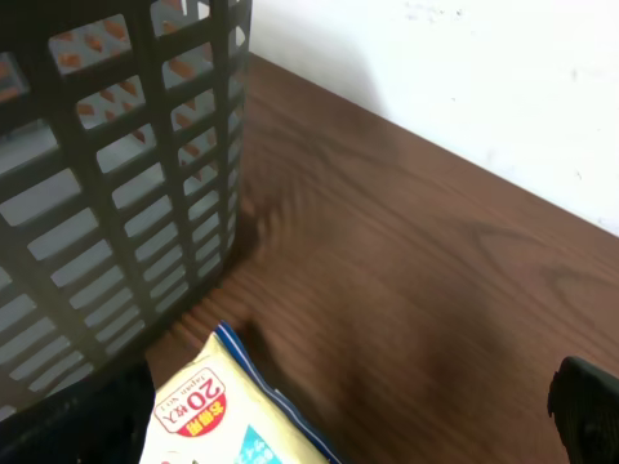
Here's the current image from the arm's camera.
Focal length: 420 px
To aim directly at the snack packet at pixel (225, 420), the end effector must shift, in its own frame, down.
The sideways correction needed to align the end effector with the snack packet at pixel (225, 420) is 3 inches to the left.
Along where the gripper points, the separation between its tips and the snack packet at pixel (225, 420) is 4 inches.
